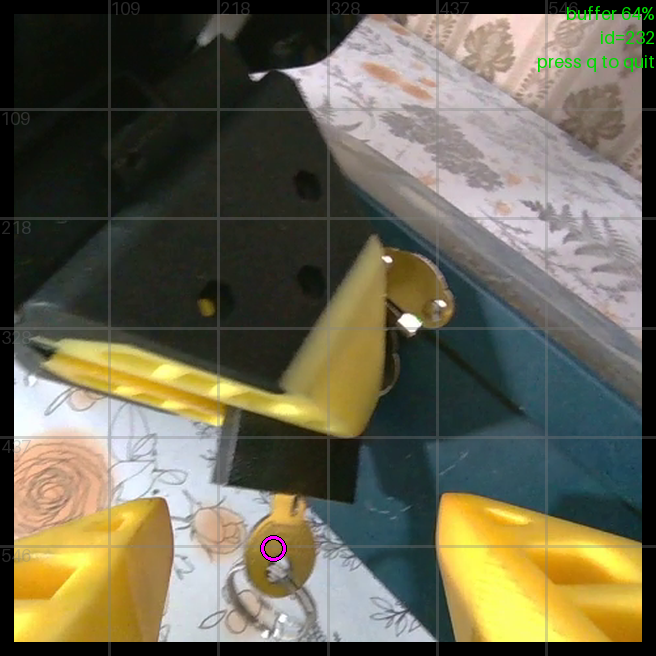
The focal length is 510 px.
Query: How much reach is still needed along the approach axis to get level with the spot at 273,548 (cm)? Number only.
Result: 0.7
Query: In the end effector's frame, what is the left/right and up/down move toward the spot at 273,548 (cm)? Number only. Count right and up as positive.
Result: (-0.6, -1.5)
